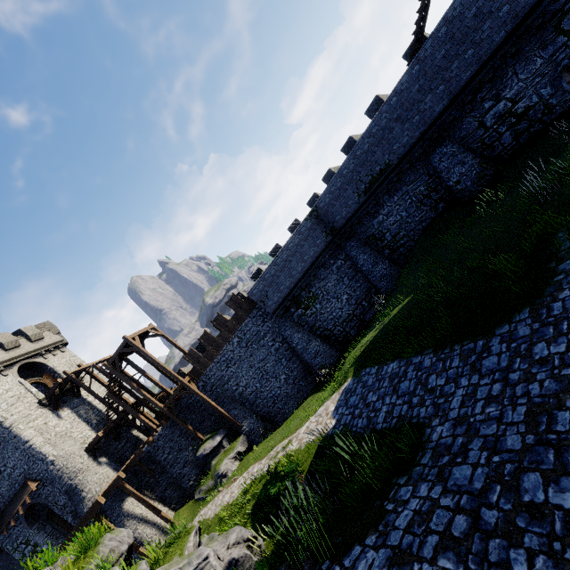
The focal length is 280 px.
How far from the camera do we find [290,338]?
22.6 metres

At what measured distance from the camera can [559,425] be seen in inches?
171

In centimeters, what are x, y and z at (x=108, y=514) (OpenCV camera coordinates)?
(-1331, 1726, 2145)

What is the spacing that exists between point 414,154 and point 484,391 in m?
14.3

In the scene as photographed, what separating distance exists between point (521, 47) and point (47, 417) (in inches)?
1525

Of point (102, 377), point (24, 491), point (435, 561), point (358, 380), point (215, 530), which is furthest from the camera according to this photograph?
point (102, 377)

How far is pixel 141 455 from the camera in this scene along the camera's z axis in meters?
23.6

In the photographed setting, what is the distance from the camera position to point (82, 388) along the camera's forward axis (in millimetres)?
28609

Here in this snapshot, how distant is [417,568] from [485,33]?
688 inches

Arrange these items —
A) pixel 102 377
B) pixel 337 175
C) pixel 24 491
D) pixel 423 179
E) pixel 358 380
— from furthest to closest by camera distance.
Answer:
pixel 102 377 > pixel 24 491 > pixel 337 175 > pixel 423 179 > pixel 358 380

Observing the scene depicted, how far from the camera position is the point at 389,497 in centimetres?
562

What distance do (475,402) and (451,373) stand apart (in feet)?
4.43

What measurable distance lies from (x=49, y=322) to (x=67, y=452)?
50.9 ft

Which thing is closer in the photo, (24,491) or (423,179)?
(423,179)

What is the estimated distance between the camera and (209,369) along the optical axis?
24.2 meters

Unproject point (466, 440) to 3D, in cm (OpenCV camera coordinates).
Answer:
(347, 298, 546)

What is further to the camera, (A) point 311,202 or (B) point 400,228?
(A) point 311,202

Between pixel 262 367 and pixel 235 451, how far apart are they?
21.8 ft

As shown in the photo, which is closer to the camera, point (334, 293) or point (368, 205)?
point (368, 205)

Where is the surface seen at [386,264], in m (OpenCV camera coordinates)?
(7.41, -1.46, 20.70)

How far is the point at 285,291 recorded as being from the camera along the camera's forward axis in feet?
73.8

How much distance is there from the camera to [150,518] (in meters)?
21.5

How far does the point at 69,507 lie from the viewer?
22453 mm
